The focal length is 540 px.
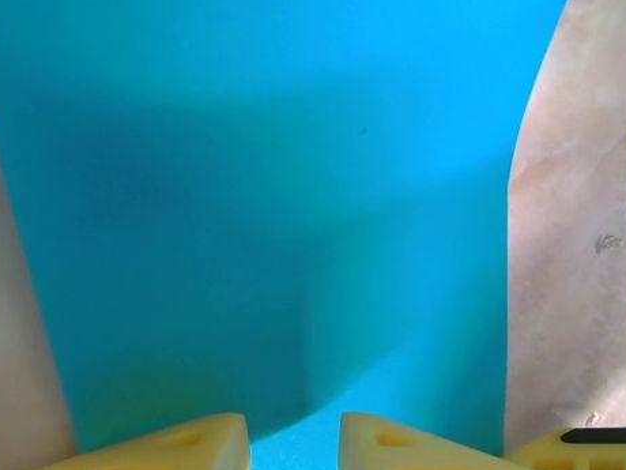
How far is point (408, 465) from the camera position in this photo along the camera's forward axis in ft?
0.234

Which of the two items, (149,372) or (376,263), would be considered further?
(376,263)

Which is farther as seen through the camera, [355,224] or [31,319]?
[355,224]

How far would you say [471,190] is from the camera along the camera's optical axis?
113mm

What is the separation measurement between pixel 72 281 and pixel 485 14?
3.33 inches

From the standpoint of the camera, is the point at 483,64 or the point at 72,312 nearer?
the point at 72,312

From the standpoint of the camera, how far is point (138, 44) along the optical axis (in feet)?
0.211

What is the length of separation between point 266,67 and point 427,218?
4.8 centimetres

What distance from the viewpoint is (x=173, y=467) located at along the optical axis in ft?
0.226

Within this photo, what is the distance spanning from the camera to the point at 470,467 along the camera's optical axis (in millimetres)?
71

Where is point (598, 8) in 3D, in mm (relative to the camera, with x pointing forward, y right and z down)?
(119, 62, -49)

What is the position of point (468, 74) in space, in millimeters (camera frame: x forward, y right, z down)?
(102, 29, -30)

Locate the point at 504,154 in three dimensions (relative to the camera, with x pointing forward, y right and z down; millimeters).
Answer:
(115, 40, -17)

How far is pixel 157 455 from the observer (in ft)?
0.234

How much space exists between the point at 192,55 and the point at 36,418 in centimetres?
5.3

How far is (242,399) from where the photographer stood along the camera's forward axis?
0.092 meters

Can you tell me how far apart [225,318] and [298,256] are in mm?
16

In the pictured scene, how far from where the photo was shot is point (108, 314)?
7.2cm

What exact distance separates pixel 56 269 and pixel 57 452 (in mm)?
27

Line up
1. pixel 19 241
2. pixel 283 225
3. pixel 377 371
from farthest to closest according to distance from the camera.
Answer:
pixel 377 371 → pixel 283 225 → pixel 19 241

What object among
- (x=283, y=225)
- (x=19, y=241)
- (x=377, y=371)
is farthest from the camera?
(x=377, y=371)

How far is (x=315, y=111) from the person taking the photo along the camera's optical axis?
84mm
